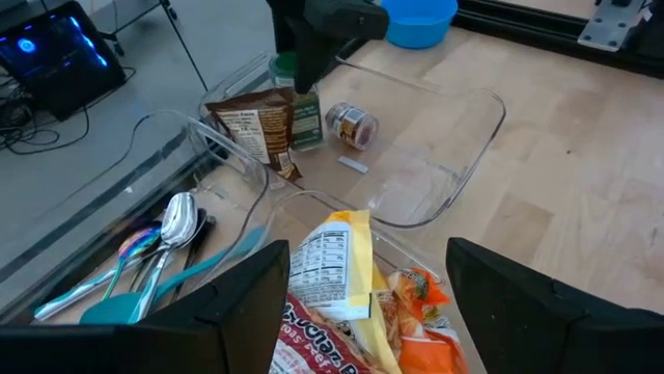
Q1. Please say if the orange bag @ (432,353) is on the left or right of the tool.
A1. For the orange bag @ (432,353), it's right.

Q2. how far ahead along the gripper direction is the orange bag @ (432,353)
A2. 47 millimeters from the fingertips.

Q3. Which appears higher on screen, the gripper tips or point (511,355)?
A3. The gripper tips are higher in the picture.

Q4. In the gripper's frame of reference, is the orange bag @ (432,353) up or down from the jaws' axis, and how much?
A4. Move 92 millimeters down.

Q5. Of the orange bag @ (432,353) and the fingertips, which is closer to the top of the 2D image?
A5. The fingertips are nearer the top of the 2D image than the orange bag @ (432,353).

